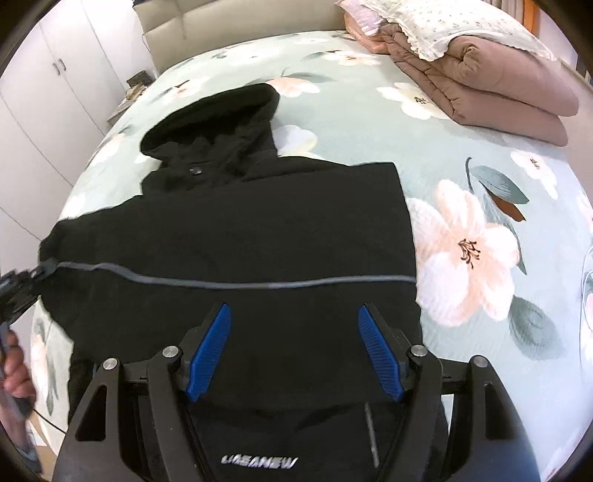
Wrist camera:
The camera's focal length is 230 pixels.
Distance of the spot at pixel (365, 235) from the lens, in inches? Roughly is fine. 9 in
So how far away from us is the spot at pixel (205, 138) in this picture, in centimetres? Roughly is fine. 35 cm
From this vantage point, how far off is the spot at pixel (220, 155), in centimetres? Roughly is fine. 31 cm
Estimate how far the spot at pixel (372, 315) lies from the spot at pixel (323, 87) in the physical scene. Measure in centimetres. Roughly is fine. 53 cm
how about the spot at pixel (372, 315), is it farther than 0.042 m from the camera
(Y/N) Y
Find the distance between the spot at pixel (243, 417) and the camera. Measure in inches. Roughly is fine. 6 in
